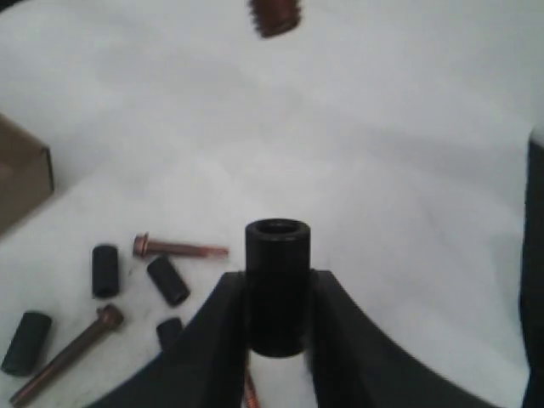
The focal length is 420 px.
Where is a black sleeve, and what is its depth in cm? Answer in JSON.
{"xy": [277, 246], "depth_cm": 10.3}
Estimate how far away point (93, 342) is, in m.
0.302
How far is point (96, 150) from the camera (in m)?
0.433
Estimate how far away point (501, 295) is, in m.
0.464
